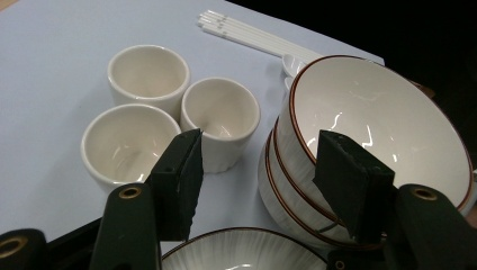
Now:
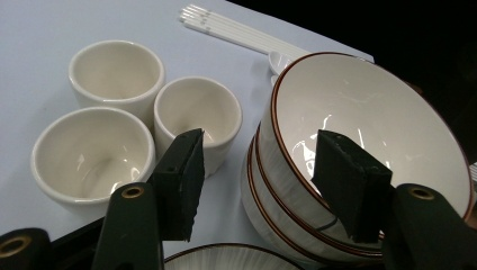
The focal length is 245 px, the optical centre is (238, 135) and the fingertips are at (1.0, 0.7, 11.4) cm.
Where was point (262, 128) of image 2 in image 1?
[280, 124]
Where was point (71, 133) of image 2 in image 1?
[111, 126]
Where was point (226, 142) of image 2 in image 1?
[245, 137]
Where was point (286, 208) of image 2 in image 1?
[301, 193]
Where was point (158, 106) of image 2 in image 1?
[185, 103]
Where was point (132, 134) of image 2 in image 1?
[162, 129]
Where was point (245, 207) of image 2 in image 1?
[262, 196]
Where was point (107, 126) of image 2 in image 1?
[141, 121]
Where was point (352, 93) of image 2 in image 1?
[362, 93]
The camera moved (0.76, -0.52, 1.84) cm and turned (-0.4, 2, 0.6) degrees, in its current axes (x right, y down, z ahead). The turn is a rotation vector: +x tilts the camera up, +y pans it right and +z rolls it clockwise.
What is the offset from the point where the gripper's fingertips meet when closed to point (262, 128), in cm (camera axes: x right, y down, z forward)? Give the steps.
In image 1: (280, 124)
Lens distortion: small
Without the rotation = (280, 124) rotated by (0.4, -2, -0.6) degrees = (271, 122)
Disparity in x = 271 - 262 = 9 px, too small to triangulate
Estimated depth ≈ 13.6 cm
Right of the camera = (x - centre x) × depth / focal length = (262 - 238) × 13.6 / 245 = 1.3 cm
Down from the camera = (y - centre y) × depth / focal length = (128 - 135) × 13.6 / 245 = -0.4 cm
From the fingertips = (right, down, depth) - fingertips = (1.3, -0.4, 13.6) - (1.0, 0.7, 11.4) = (0.3, -1.1, 2.2) cm
Between the fingers? no
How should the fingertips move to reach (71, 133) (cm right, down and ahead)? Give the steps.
In image 1: (111, 126)
Lens distortion: small
Without the rotation = (111, 126) rotated by (0.4, -2, -0.6) degrees = (100, 126)
Disparity in x = 100 - 71 = 29 px
Pixels from centre = 100 - 238 = -138 px
Depth = (focal length × move right - pixels from centre × move ahead) / disparity = (245 × 0.76 - (-138) × 1.84) / 29 = (186.2 - (-253.92)) / 29 = 440.12 / 29 = 15.2 cm
Right of the camera = (x - centre x) × depth / focal length = (71 - 238) × 15.2 / 245 = -10.4 cm
Down from the camera = (y - centre y) × depth / focal length = (133 - 135) × 15.2 / 245 = -0.1 cm
From the fingertips = (right, down, depth) - fingertips = (-10.4, -0.1, 15.2) - (1.0, 0.7, 11.4) = (-11.4, -0.8, 3.8) cm
Between the fingers? no
